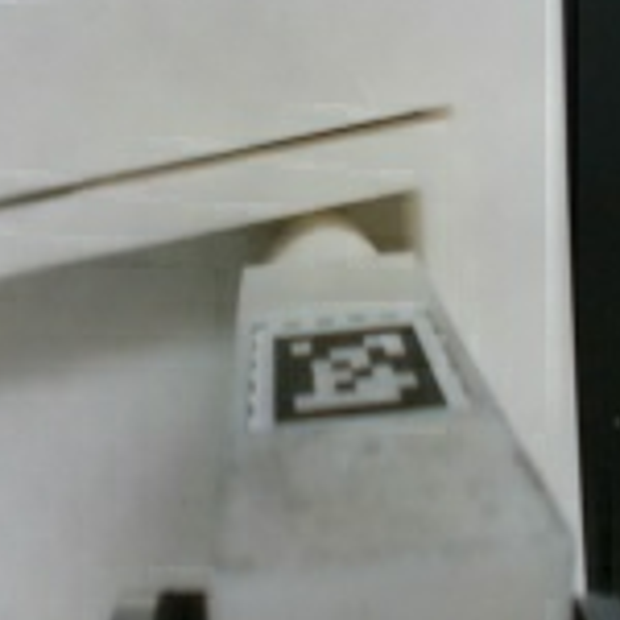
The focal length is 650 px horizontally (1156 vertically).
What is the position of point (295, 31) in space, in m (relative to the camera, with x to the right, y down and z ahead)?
(-0.003, -0.028, 0.116)

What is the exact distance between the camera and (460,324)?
0.123 metres

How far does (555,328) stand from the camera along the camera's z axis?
0.123 m

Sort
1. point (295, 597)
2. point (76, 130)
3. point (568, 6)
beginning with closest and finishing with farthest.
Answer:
point (295, 597) → point (76, 130) → point (568, 6)

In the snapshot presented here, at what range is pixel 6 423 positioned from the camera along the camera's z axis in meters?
0.147

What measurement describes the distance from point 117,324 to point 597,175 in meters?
0.111

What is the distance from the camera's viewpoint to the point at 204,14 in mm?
115

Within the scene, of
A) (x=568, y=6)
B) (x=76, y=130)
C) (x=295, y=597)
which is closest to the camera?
(x=295, y=597)

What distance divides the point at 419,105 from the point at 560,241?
30 millimetres

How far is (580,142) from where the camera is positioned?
5.89 inches

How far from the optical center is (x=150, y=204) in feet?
0.389

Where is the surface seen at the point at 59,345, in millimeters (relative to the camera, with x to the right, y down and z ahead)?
(-56, 4, 146)

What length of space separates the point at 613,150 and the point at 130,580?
12.5cm

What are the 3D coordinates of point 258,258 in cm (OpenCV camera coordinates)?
(-1.2, -0.7, 14.6)

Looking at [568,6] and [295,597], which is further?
[568,6]

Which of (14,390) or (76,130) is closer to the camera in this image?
(76,130)

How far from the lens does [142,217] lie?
0.389 feet

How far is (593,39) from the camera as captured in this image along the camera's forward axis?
0.485 ft

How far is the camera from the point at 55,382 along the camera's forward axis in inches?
5.79

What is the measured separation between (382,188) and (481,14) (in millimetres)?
25

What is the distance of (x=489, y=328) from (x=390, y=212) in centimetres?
2.2

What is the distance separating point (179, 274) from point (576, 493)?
0.284ft

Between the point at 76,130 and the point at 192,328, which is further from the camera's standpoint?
the point at 192,328
